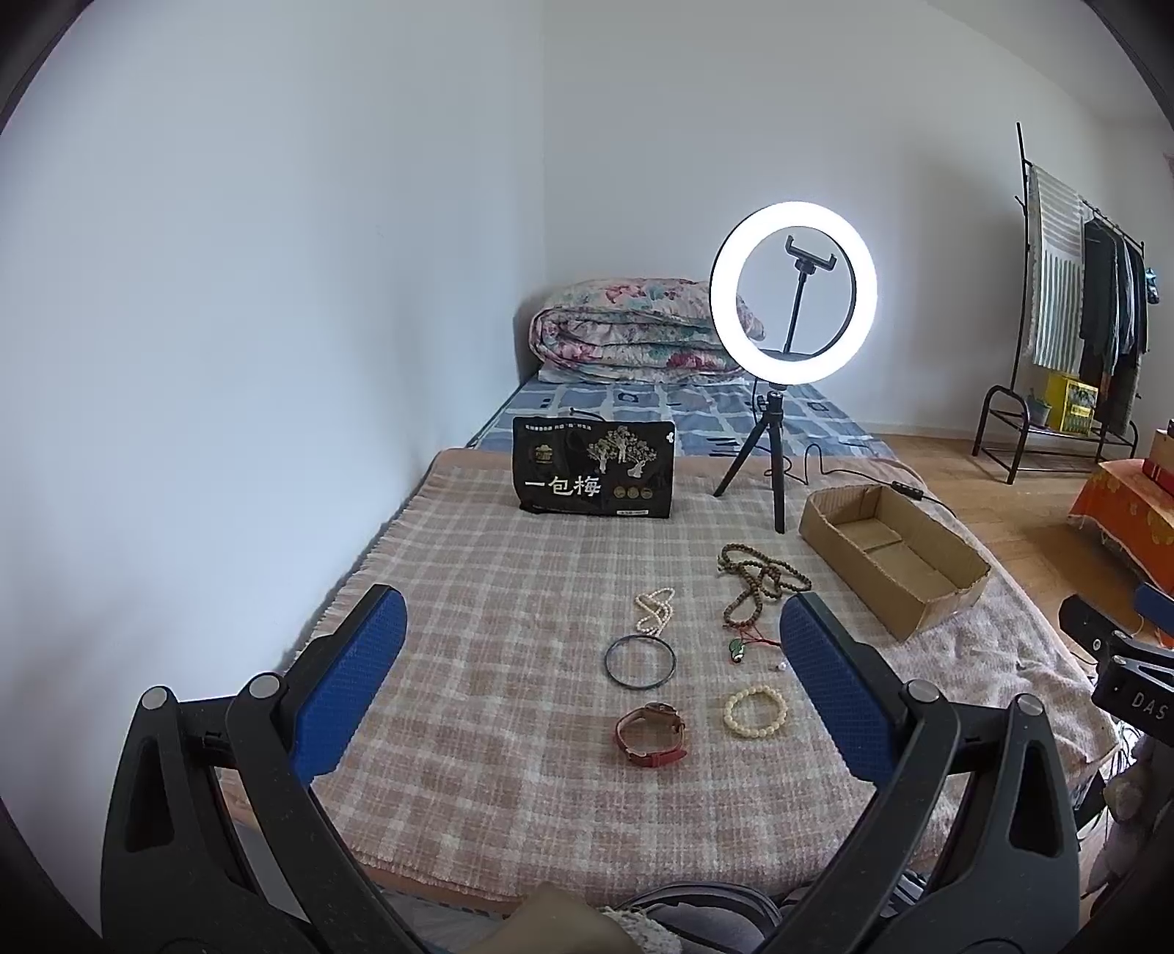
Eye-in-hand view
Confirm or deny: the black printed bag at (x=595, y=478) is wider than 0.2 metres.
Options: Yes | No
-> No
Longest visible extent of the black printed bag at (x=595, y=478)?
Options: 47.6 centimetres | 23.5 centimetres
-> 23.5 centimetres
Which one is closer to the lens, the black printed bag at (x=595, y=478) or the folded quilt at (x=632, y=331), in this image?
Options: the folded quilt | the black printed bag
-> the black printed bag
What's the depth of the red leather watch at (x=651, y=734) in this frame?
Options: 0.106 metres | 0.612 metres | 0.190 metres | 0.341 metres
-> 0.341 metres
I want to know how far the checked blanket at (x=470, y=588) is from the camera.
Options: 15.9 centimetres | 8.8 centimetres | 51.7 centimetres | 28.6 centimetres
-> 51.7 centimetres
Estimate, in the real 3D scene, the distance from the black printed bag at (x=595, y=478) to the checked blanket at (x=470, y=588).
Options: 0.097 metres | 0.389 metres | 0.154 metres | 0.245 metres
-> 0.245 metres
